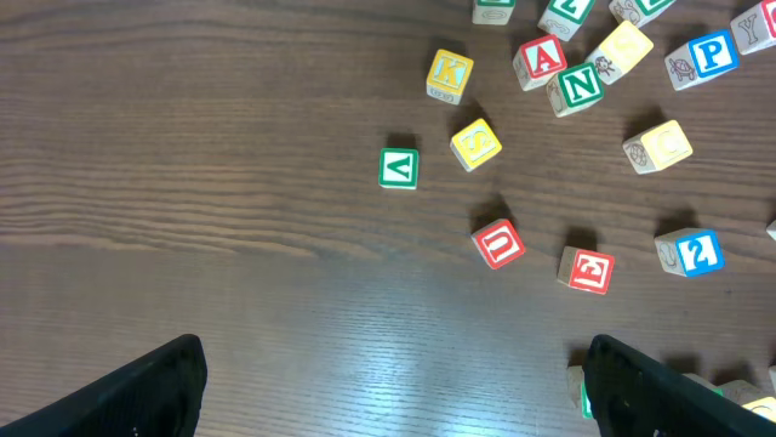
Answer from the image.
Looking through the camera, the green block at x=400, y=159 is about 31.7 centimetres away.
In reality, the green block at x=400, y=159 is 3.0 centimetres wide.
The blue-edged cube at x=691, y=254 sits 29.8 centimetres from the camera.
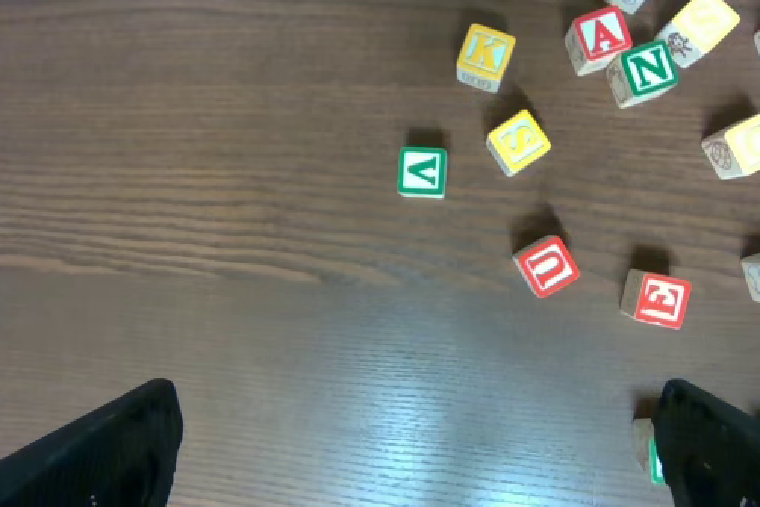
Looking through the camera, the yellow block at x=706, y=20 is about 30.0 centimetres away.
The yellow-faced cube at x=518, y=143 sits 31.2 centimetres from the camera.
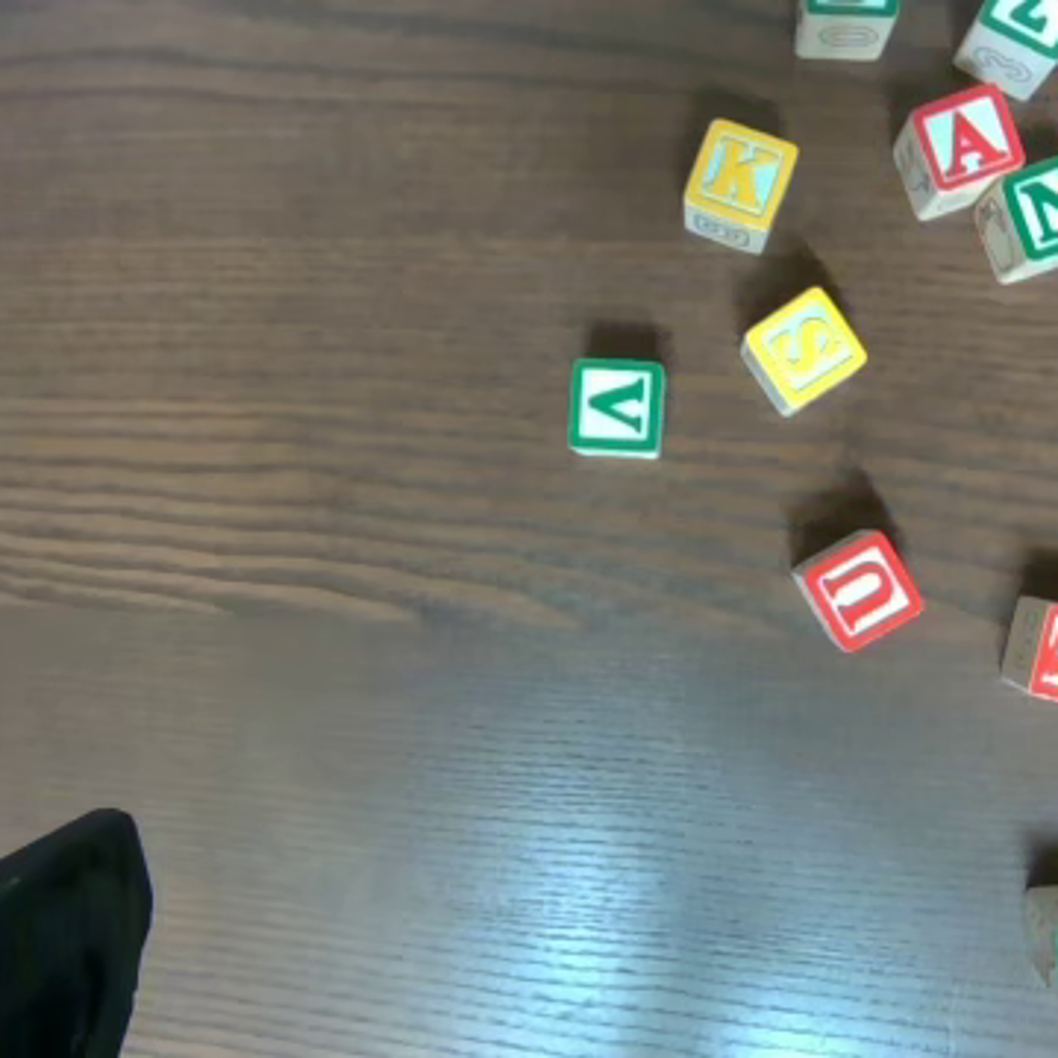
Looking through the camera, the green block at x=621, y=386 is about 31.7 centimetres away.
The yellow-faced cube at x=745, y=163 sits 31.3 centimetres from the camera.
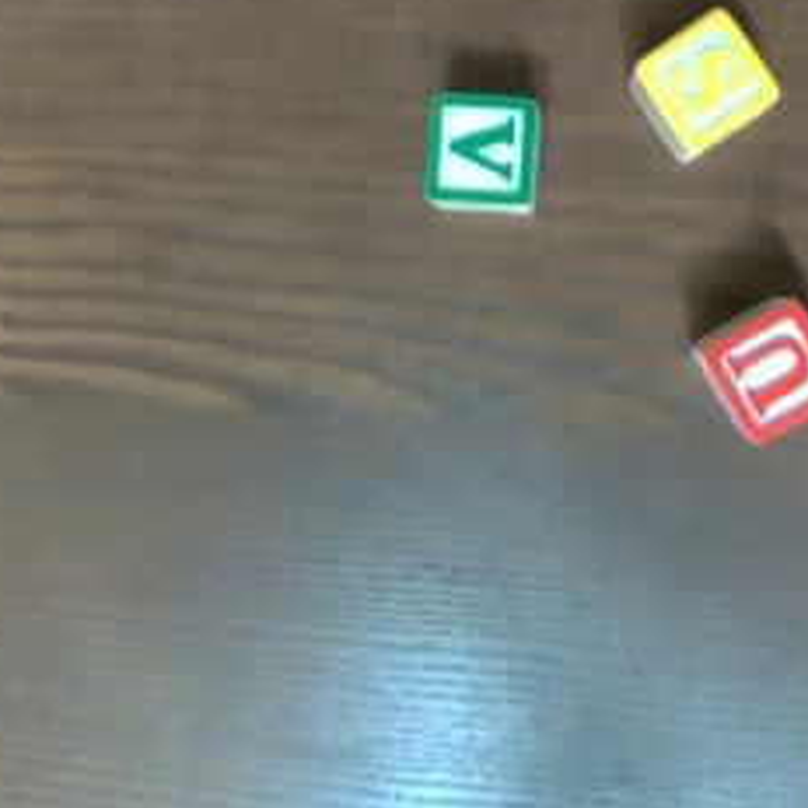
Looking through the camera, the yellow-faced cube at x=704, y=85 is about 31.3 centimetres away.
The green block at x=487, y=127 sits 31.8 centimetres from the camera.
